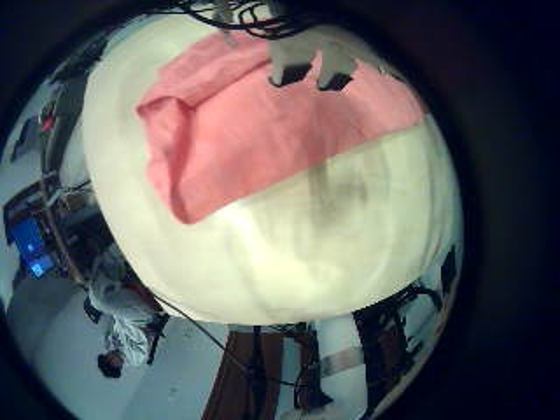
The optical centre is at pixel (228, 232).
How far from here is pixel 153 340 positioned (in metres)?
0.801

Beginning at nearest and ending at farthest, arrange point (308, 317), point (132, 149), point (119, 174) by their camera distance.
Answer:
1. point (132, 149)
2. point (119, 174)
3. point (308, 317)

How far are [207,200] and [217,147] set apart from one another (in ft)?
0.158

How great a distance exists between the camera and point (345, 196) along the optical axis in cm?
10.5

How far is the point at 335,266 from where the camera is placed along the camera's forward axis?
14.2 cm

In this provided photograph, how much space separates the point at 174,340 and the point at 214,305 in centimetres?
173.4

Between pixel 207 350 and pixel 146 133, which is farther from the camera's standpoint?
pixel 207 350

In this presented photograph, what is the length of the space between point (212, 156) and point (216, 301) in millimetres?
234

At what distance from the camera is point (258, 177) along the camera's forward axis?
0.343 feet

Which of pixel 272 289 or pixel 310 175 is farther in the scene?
pixel 272 289

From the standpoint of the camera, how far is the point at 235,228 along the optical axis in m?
0.151

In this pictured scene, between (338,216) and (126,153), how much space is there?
280 millimetres

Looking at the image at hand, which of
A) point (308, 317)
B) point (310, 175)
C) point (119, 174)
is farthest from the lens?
point (308, 317)

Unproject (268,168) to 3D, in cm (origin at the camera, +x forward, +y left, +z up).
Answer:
(10.0, -3.3, 5.3)

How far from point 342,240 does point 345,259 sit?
3.4 centimetres

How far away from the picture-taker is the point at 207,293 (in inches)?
8.74

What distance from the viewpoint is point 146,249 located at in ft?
0.687

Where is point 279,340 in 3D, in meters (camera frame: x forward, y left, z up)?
(1.092, -0.536, -1.153)

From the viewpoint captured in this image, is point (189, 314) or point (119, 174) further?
point (189, 314)

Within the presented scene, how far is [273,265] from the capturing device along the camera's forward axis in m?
0.162

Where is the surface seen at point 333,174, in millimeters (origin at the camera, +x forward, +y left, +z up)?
(100, -102, 58)

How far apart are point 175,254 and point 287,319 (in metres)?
0.240

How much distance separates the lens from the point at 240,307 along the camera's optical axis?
0.723 feet
